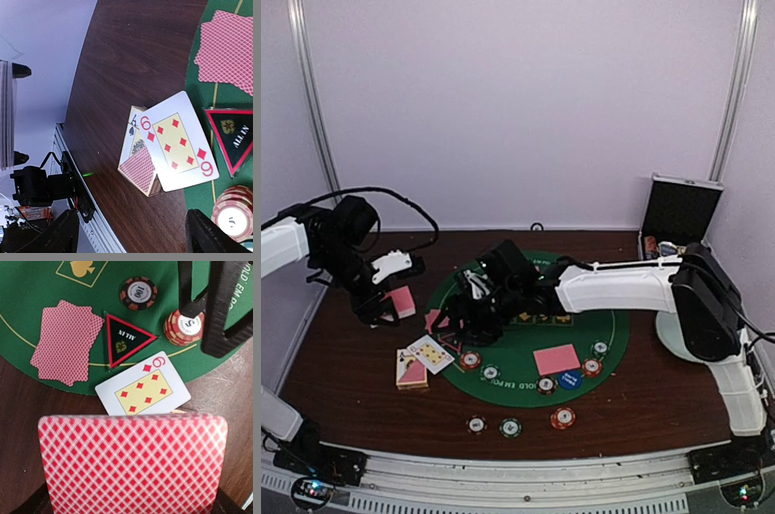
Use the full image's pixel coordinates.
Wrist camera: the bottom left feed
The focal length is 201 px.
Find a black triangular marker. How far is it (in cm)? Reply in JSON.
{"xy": [126, 338], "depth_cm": 21.6}
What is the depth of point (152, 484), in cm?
6.2
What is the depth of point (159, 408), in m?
0.21
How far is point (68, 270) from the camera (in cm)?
22.2
